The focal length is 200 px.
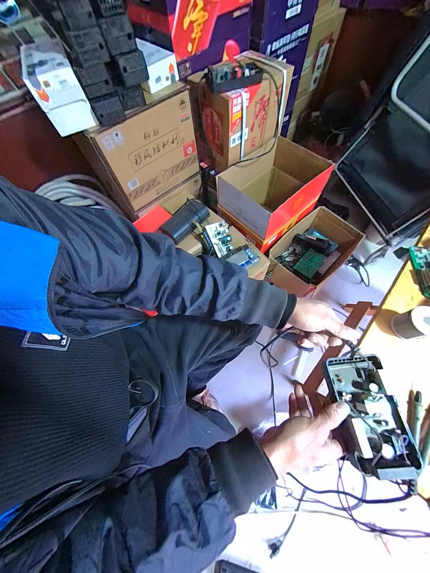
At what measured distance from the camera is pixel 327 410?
31.1 cm

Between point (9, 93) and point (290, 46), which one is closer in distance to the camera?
point (9, 93)

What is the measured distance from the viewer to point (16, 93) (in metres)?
0.698

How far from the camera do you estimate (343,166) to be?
0.981 meters

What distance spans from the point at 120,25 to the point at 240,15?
0.479 meters

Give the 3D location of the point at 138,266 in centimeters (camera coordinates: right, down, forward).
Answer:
(-11.3, -3.0, 29.9)

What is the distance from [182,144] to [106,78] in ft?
1.021

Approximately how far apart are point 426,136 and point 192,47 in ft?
2.878

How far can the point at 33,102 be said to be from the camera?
72.9 centimetres

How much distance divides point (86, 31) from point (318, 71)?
127.8cm

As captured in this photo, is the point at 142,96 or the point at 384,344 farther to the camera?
the point at 142,96

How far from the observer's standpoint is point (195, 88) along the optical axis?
699 mm

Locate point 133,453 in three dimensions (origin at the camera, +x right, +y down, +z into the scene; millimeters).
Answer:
(-144, 297, 359)

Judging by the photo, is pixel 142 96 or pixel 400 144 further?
pixel 400 144

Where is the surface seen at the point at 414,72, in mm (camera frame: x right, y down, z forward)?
(719, -770, 726)

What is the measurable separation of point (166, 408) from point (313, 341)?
1.153ft

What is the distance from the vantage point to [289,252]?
1.052m

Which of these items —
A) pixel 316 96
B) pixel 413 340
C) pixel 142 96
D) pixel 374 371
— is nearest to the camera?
pixel 374 371

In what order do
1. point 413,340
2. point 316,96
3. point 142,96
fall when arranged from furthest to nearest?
point 316,96, point 142,96, point 413,340

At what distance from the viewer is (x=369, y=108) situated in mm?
901

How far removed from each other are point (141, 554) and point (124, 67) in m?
0.928

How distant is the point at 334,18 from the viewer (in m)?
0.977

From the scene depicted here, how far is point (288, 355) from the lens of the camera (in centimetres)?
89.8
